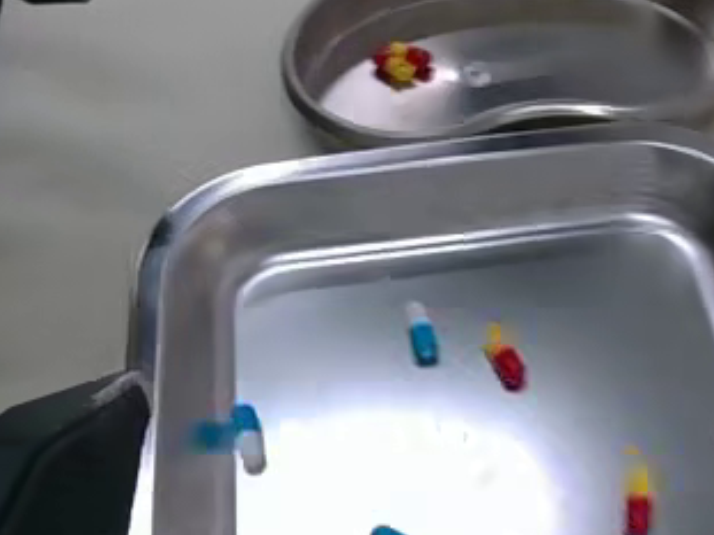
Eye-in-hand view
nearest to cam (the spot at pixel (627, 1)|the spot at pixel (377, 405)) ... The spot at pixel (377, 405).
the spot at pixel (542, 295) z-depth ... 30.0 cm.
more remote of the spot at pixel (74, 306) and the spot at pixel (267, 526) ... The spot at pixel (74, 306).
the spot at pixel (627, 370) depth estimate ... 27.9 cm.
viewer distance to the spot at pixel (437, 455) ... 26.5 cm.
3D distance between the spot at pixel (74, 306) and the spot at pixel (627, 370) ... 18.8 cm.
the spot at pixel (437, 455) distance from the spot at pixel (627, 1) ... 22.5 cm.
